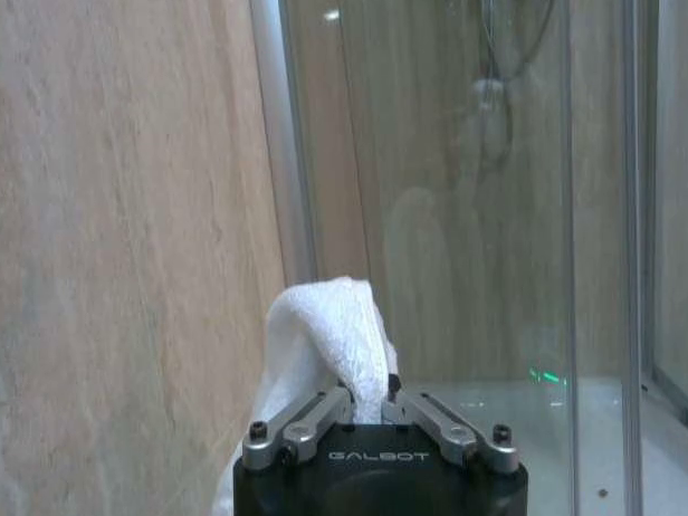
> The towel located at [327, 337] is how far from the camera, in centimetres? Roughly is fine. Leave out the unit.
17
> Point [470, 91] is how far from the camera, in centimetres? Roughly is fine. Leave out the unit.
45
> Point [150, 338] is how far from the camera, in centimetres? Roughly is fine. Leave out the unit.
28
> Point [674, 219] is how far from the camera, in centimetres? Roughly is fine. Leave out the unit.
42
